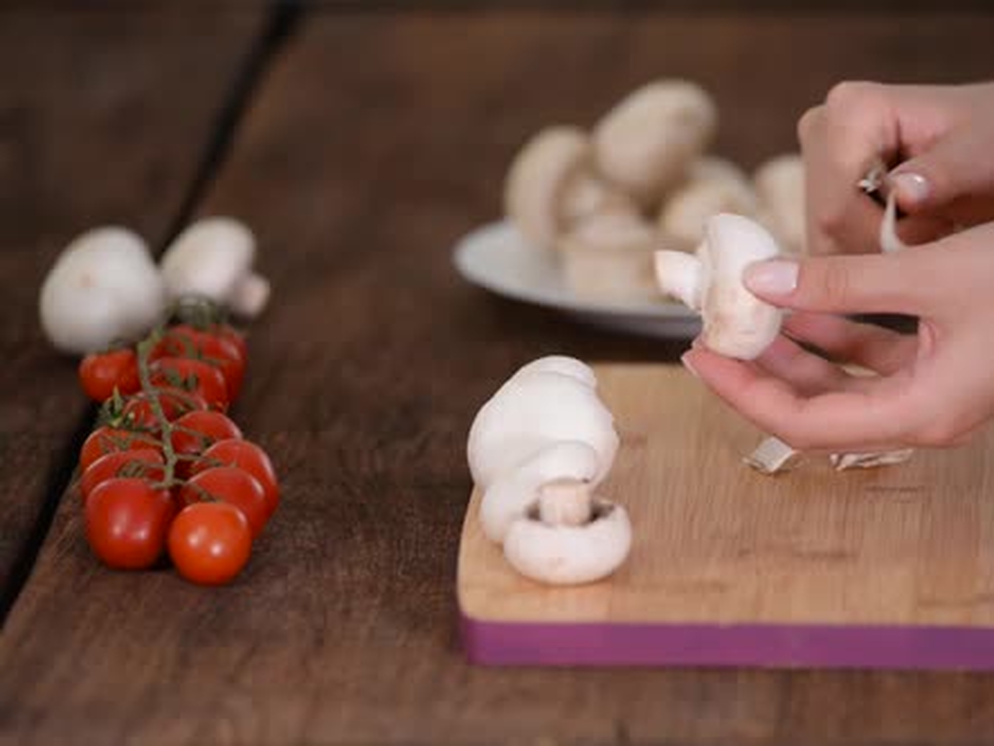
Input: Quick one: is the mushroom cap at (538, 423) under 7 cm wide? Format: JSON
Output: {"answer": true}
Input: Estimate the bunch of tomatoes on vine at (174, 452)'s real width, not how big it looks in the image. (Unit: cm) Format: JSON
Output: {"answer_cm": 6.6}
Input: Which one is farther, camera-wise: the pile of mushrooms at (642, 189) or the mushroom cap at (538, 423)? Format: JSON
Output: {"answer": "pile of mushrooms"}
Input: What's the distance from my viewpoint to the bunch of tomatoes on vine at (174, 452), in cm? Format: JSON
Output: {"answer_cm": 116.5}
